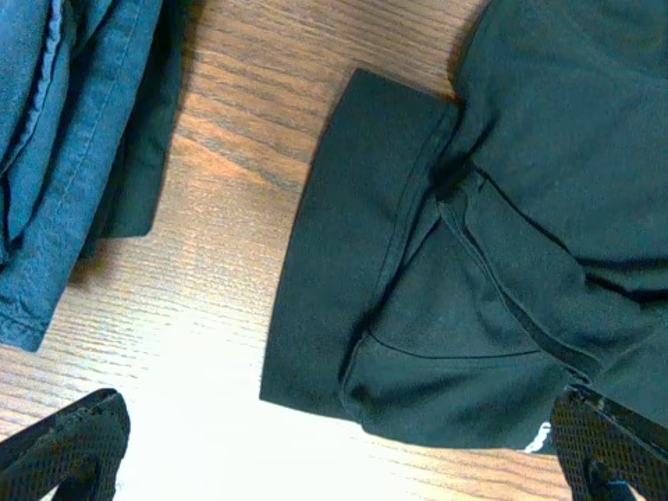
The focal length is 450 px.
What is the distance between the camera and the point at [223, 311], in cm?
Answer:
27.0
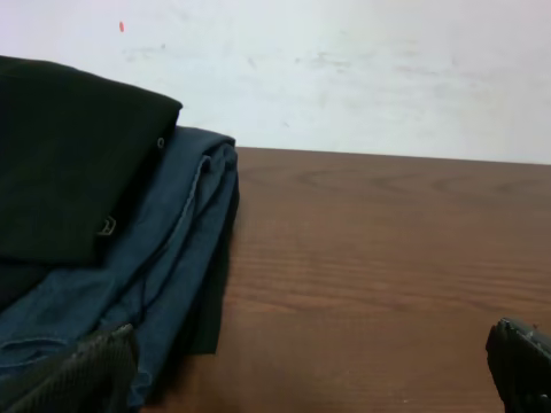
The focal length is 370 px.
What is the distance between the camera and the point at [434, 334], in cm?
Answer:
30.5
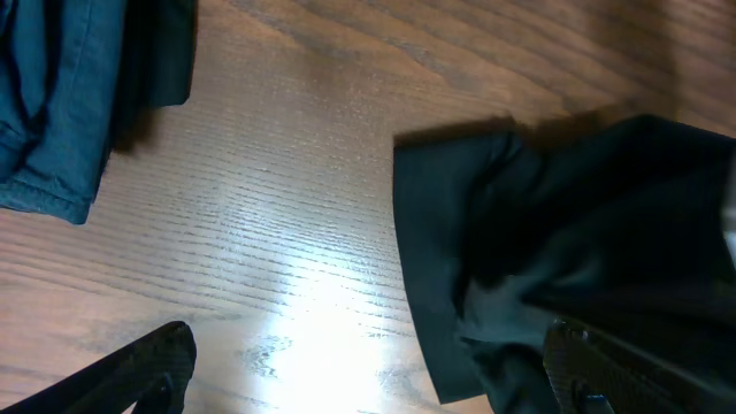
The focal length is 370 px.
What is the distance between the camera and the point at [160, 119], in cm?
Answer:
22.2
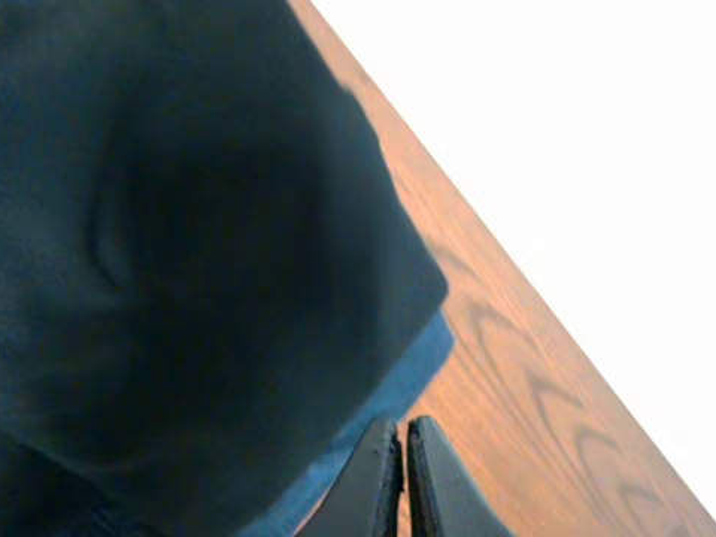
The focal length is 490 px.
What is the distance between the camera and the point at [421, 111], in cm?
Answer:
48.1
